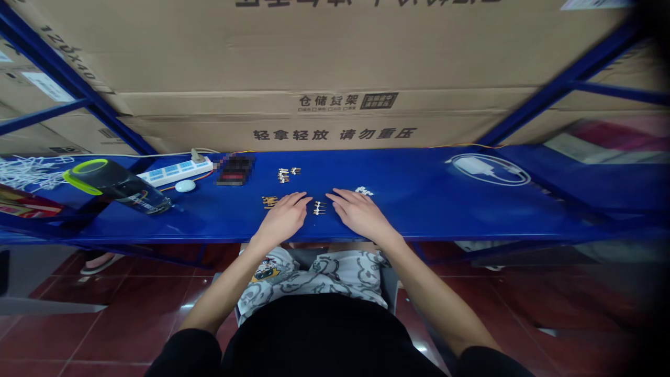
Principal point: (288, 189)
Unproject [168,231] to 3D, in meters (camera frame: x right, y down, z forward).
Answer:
(-0.300, 0.138, 0.413)

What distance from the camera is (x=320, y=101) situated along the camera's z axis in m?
0.403

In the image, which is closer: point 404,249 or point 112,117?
point 404,249

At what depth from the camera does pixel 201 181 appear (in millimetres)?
476

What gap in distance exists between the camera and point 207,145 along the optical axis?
0.559 meters

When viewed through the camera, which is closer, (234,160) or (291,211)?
(291,211)

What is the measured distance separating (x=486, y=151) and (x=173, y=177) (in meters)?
0.985

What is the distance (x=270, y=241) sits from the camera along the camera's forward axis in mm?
305

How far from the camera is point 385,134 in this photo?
516 millimetres

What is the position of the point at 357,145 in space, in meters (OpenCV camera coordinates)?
(0.231, -0.194, 0.560)

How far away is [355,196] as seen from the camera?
0.375 metres

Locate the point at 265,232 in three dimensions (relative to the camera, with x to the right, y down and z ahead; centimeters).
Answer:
(-4.4, 10.8, 31.2)

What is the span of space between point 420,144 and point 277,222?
1.963 ft

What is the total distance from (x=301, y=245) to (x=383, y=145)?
74.4 centimetres

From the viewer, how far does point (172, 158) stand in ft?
1.933

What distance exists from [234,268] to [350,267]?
1.171 ft

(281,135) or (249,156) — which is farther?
(249,156)

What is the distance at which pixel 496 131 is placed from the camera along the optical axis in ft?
1.677

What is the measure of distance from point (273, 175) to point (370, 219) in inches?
12.14

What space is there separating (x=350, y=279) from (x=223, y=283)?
1.169ft

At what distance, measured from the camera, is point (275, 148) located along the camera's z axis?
566mm
